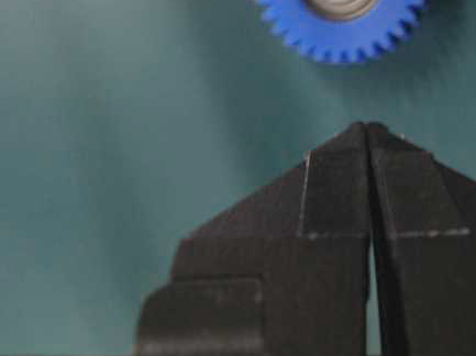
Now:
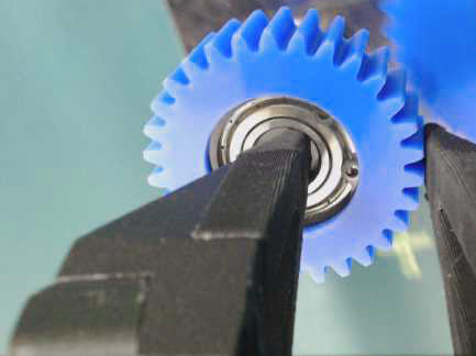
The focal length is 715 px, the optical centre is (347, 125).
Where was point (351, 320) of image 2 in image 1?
[208, 55]
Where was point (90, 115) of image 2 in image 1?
out of view
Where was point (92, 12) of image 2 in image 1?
out of view
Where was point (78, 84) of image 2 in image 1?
out of view
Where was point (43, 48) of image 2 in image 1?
out of view
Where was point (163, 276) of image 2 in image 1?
on the gripper
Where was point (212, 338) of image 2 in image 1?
on the gripper
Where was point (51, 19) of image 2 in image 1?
out of view
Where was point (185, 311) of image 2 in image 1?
on the gripper
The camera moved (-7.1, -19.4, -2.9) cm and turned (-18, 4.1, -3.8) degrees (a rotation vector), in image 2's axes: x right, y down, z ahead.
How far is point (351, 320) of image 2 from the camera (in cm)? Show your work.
Same point in image 1: (208, 55)
Lens distortion: small
Corrected for the turn = (208, 55) rotated by (18, -4.1, 3.8) degrees = (152, -203)
Parallax in y = -203 - 320 = -523 px
Pixels from centre = -203 - 125 = -328 px
Depth = (focal length * move down - pixels from centre * move ahead) / parallax = (715 * (-19.4) - (-328) * (-2.9)) / (-523) = (-13871 - 951.2) / (-523) = -14822.2 / (-523) = 28.3 cm
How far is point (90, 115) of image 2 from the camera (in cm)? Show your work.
Same point in image 1: out of view, so can't triangulate
Estimated depth ~ 26.7 cm
